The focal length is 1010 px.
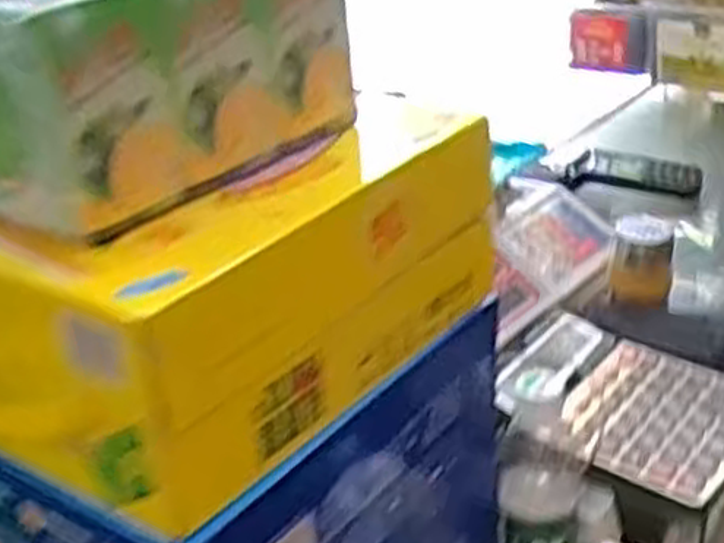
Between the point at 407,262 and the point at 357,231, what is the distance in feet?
0.160

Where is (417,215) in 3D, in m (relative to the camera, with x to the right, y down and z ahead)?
(0.029, -0.029, 0.527)

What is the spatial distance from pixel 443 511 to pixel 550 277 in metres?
0.333

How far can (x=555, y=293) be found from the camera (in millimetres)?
902

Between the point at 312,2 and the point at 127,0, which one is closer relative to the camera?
the point at 127,0

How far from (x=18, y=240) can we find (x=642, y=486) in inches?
18.34

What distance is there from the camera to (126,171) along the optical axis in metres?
0.460

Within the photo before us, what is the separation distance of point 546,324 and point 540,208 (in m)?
0.184

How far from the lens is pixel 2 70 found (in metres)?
0.434

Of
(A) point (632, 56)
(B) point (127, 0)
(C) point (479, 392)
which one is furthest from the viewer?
(A) point (632, 56)

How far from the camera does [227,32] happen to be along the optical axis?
48.5cm

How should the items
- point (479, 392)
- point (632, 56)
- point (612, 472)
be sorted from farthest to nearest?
point (632, 56), point (612, 472), point (479, 392)

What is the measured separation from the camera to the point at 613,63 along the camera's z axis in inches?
60.72

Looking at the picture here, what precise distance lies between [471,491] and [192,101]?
0.330 meters

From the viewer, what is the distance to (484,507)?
689 millimetres

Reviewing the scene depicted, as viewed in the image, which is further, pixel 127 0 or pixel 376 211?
pixel 376 211

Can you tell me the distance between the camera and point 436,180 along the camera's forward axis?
534mm

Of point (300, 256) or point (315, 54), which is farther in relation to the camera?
point (315, 54)

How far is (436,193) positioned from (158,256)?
158 mm

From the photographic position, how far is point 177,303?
40.8cm

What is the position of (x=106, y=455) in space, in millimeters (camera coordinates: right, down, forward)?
(-115, 83, 446)

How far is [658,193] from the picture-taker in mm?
1194

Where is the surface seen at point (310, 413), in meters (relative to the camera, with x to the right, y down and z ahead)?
(-0.025, 0.071, 0.497)
